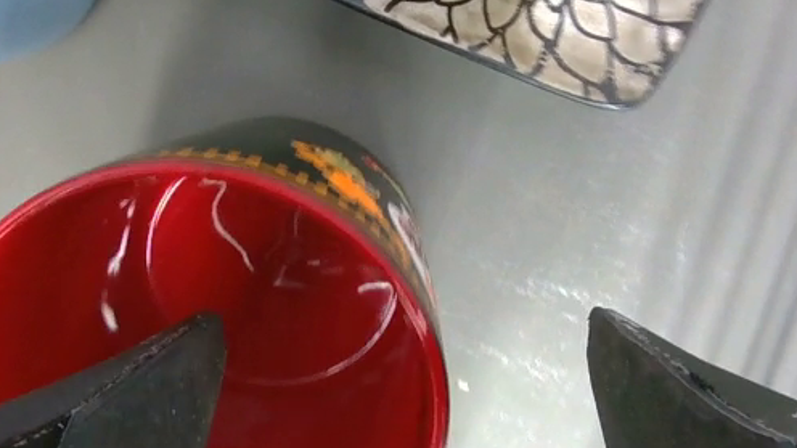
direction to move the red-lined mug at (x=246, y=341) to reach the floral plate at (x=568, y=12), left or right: right
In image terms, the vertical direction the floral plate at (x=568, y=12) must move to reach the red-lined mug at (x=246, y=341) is down.
